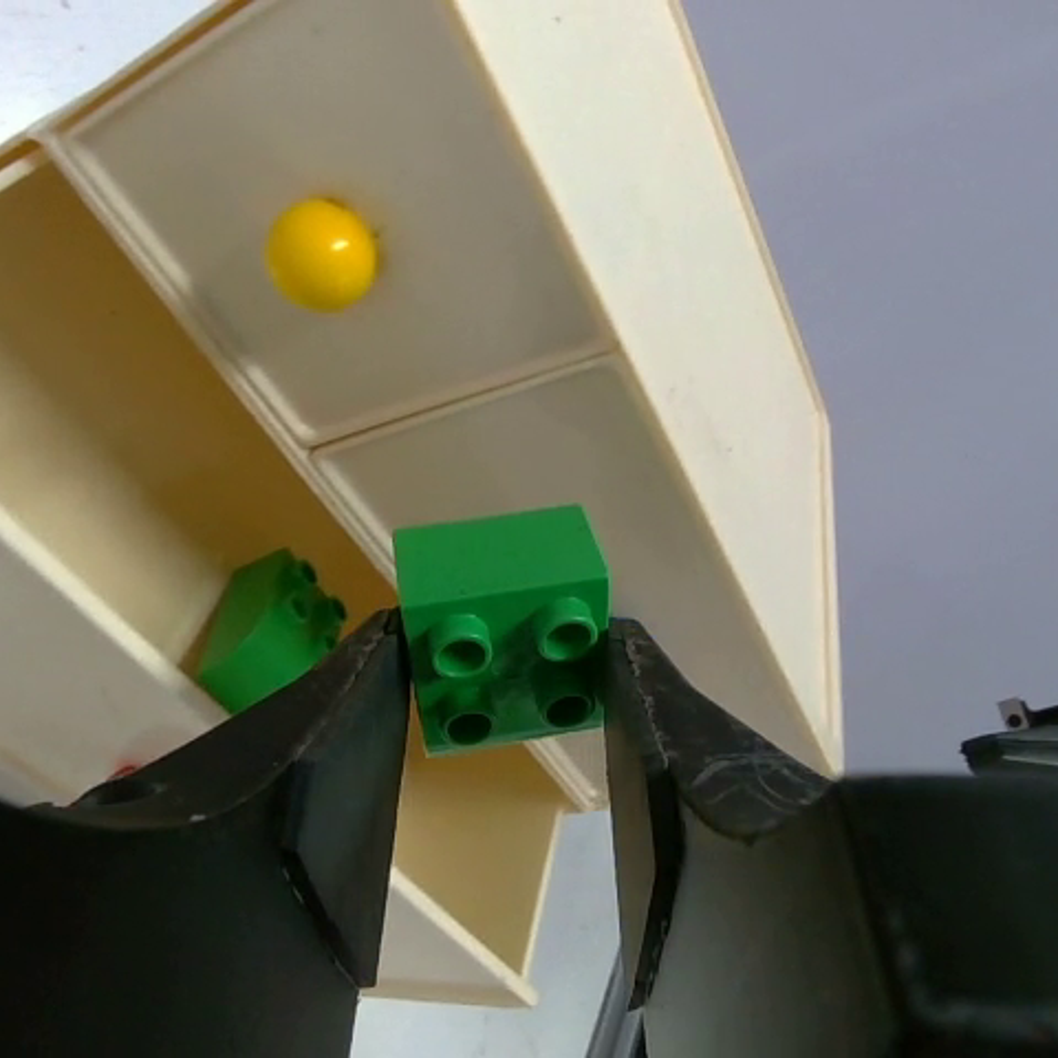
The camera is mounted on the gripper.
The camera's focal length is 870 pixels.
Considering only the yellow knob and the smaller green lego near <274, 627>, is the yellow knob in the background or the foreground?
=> the foreground
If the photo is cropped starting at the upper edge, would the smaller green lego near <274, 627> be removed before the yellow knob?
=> no
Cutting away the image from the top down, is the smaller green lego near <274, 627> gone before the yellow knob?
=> no
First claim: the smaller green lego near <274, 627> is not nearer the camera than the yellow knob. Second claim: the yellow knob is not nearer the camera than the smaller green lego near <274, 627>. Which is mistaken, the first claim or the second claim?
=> the second claim
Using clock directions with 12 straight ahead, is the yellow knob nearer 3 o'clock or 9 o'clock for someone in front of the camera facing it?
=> 3 o'clock
